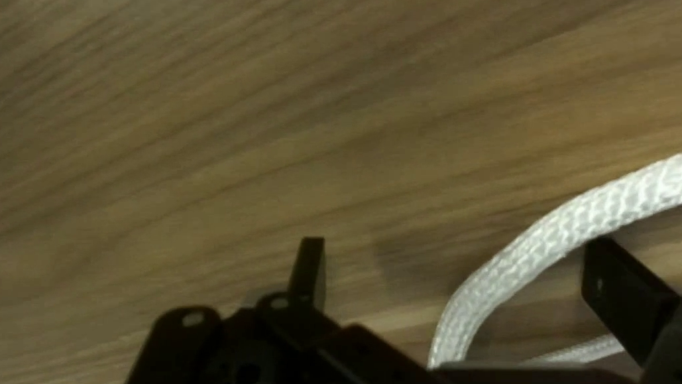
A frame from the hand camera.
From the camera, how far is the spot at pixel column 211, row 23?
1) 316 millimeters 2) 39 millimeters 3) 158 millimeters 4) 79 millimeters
3)

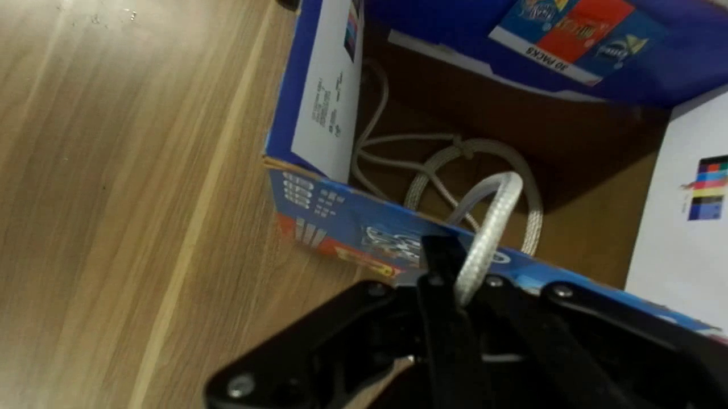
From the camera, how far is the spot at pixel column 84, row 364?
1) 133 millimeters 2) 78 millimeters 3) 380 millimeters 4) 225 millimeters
3)

